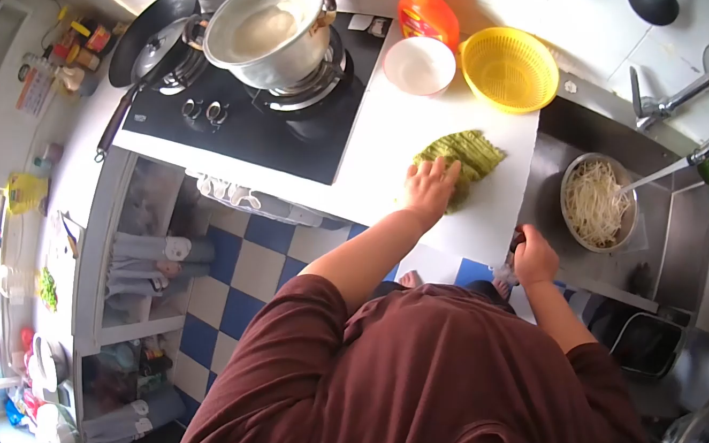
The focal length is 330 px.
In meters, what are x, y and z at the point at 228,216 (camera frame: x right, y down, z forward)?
(-0.607, -0.026, 1.506)

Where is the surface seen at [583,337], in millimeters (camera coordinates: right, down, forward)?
(343, 171, 384)

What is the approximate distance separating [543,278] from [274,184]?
564mm

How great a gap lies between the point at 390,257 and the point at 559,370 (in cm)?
28.2

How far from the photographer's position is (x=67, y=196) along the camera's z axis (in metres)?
0.842

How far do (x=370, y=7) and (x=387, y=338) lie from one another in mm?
705

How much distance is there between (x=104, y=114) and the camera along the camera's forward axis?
2.726ft

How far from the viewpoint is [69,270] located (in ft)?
2.533

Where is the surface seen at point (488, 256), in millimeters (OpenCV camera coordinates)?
(248, 65, 574)

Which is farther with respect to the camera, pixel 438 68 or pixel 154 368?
pixel 154 368

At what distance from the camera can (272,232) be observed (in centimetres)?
144.9

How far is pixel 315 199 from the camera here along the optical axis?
25.52 inches

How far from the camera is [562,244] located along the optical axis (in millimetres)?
748

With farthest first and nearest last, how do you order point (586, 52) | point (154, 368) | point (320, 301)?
point (154, 368) > point (586, 52) > point (320, 301)

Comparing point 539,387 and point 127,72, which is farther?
point 127,72

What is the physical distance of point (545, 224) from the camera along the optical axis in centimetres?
78.2

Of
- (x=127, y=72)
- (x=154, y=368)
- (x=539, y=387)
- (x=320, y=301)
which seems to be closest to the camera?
(x=539, y=387)

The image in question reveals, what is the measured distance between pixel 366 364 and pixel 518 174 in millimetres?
481

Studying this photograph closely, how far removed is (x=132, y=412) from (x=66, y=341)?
514mm

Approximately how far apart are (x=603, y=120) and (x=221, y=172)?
0.972 m

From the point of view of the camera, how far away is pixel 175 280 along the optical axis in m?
1.441

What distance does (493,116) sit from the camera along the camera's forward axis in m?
0.574
